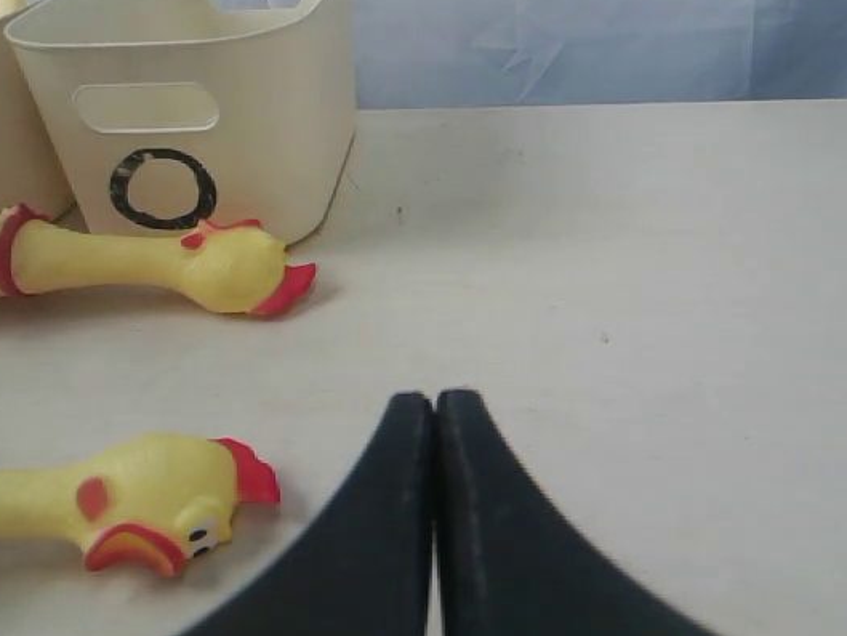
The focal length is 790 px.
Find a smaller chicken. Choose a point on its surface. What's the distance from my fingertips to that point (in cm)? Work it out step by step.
Where the fingertips would meet: at (431, 448), depth: about 12.0 cm
Smaller chicken: at (154, 502), depth: about 30.5 cm
Forward = object depth - fingertip depth = 30.5 - 12.0 = 18.5 cm
Right of the fingertips: about -10.7 cm
Down from the fingertips: about 6.9 cm
Straight-line distance = sqrt(forward^2 + right^2 + down^2) = sqrt(18.5^2 + (-10.7)^2 + 6.9^2) = 22.5 cm
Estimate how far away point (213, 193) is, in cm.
47.3
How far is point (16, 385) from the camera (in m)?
0.413
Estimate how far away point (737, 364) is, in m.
0.394
